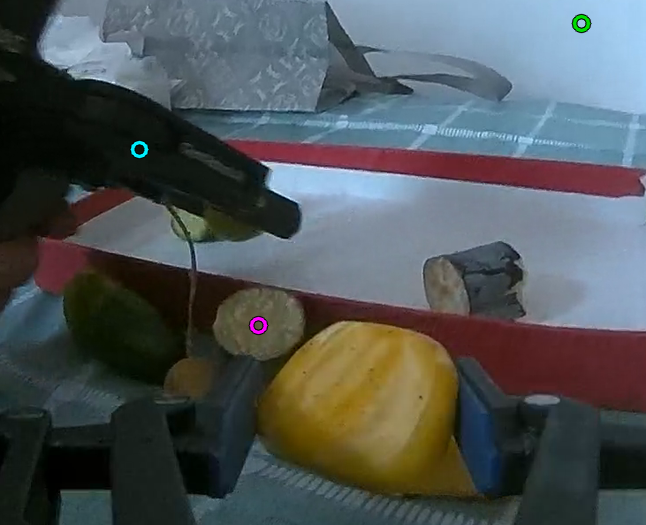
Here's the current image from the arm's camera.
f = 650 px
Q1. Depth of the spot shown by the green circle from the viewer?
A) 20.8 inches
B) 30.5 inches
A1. B

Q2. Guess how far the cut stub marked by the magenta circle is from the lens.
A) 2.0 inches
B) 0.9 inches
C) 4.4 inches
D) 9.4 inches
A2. D

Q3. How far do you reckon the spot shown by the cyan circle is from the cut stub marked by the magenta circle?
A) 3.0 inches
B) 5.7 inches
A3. A

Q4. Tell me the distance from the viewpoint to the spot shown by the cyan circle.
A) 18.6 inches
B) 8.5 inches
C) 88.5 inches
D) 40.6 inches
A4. B

